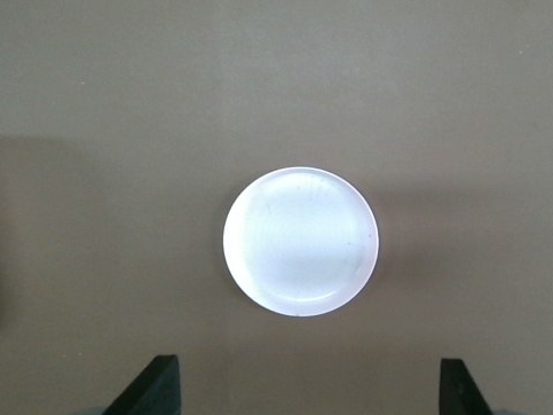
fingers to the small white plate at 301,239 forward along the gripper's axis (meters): 0.380
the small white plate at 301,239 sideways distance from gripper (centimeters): left 3.7
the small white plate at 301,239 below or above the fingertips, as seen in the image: above
